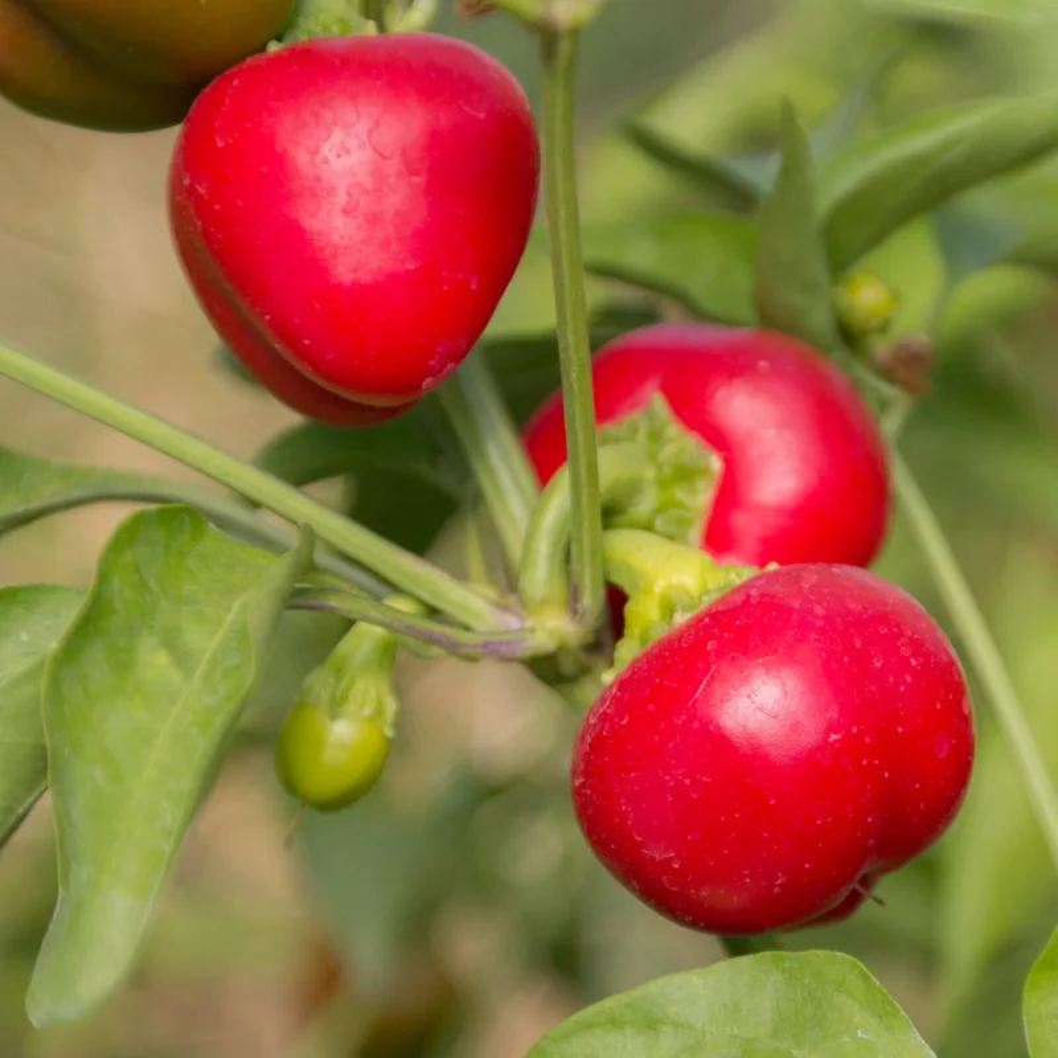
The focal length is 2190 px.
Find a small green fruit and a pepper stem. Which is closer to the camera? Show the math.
Small green fruit: at (329, 757), depth ≈ 20.5 cm
Pepper stem: at (573, 325), depth ≈ 17.4 cm
Compare the depths: 17.4 < 20.5
Closer: pepper stem
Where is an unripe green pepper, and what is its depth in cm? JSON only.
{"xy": [341, 720], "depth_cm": 20.5}
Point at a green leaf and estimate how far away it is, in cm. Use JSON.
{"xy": [142, 729], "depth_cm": 17.0}
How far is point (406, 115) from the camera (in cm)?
18.4
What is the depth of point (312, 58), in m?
0.187
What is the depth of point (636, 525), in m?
0.217
